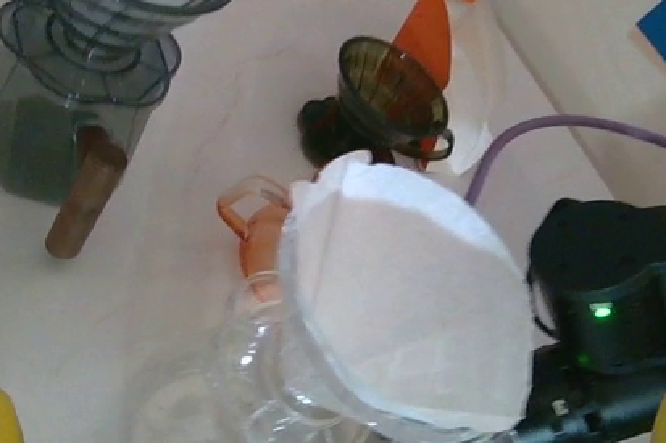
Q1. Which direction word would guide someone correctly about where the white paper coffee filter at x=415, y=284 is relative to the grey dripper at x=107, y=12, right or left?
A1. Right.

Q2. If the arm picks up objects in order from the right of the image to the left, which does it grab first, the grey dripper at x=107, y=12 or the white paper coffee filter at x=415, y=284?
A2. The white paper coffee filter.

